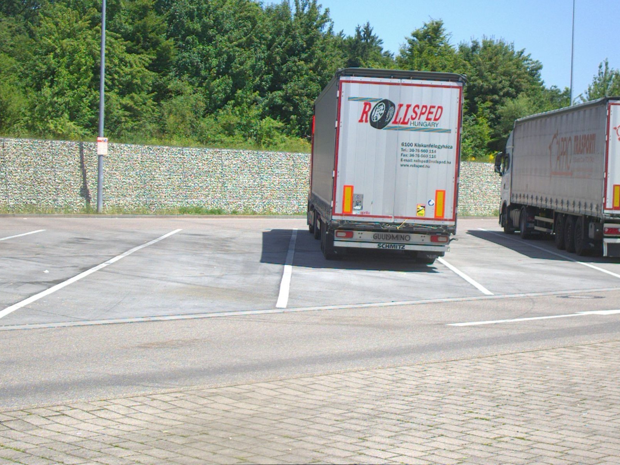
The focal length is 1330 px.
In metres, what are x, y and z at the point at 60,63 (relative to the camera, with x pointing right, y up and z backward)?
(-9.77, 6.57, -52.02)

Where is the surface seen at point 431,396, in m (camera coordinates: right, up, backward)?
(0.88, -1.18, -9.59)

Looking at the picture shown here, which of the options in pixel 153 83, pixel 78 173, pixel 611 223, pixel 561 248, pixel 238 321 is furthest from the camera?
pixel 153 83

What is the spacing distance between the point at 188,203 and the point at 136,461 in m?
44.4

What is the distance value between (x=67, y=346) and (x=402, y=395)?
515 cm

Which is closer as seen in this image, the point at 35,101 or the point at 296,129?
the point at 35,101

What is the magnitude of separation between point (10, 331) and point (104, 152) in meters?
34.1

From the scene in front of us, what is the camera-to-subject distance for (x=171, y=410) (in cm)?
857

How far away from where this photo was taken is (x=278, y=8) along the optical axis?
203 feet

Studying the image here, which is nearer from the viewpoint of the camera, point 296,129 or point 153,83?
point 153,83

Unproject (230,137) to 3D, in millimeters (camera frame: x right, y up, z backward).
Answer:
(-3341, 3969, -55695)

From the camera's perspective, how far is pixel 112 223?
41.0m

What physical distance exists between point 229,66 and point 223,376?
1848 inches

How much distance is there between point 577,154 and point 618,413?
28.1m

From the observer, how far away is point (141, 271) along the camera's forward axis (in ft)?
78.6

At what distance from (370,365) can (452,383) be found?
1979mm

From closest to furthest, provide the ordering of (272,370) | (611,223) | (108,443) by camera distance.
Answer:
(108,443) < (272,370) < (611,223)

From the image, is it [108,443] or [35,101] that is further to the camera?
[35,101]

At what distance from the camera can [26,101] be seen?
48682 millimetres

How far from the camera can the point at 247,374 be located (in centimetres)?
1128

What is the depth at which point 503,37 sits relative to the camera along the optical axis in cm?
7455

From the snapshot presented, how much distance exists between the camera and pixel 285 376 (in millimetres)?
11256

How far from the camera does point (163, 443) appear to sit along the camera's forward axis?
7.57m
